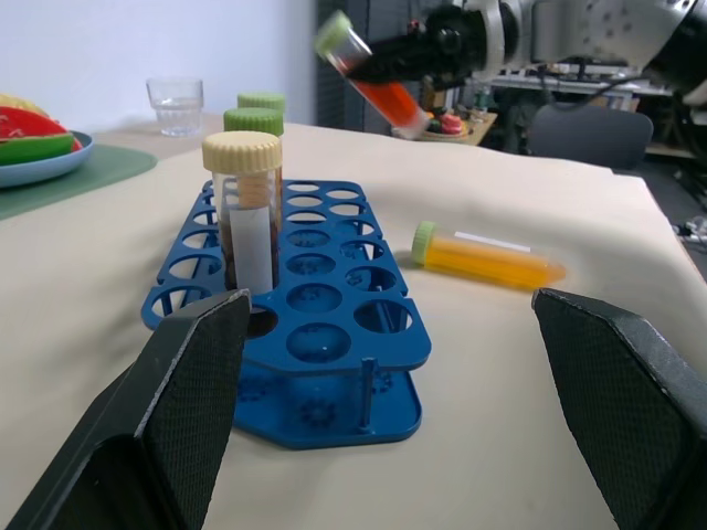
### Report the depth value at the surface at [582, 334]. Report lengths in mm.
81 millimetres

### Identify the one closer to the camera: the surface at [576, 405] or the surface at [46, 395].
the surface at [576, 405]

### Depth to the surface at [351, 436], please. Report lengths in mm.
201 millimetres

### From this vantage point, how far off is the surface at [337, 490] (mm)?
180 millimetres

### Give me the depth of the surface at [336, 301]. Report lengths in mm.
224 millimetres

